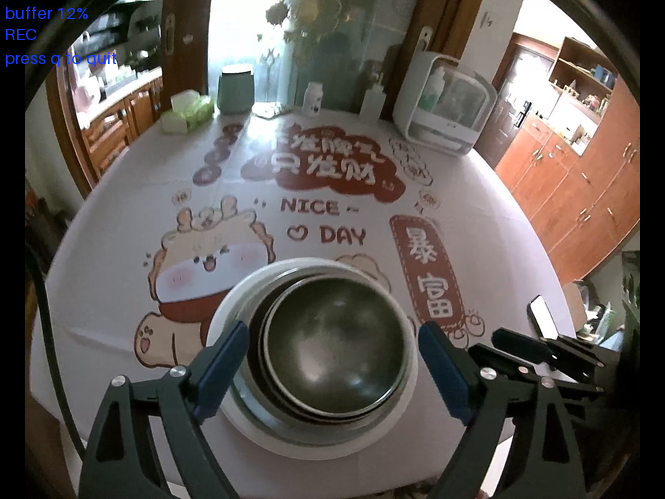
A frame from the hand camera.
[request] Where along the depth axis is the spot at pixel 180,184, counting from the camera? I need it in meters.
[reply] Somewhere near 0.349 meters.
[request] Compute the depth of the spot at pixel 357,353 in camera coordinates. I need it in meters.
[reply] I'd say 0.175 meters.
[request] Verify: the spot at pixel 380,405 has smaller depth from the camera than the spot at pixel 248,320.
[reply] Yes.
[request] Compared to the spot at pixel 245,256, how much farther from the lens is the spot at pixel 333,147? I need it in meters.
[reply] Roughly 0.197 meters.
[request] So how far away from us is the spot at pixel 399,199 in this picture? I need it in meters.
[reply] Its depth is about 0.427 meters.
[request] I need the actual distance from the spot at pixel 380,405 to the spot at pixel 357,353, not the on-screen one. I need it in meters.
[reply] Around 0.048 meters.
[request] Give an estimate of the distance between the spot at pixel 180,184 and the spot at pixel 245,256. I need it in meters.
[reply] About 0.214 meters, straight-line.
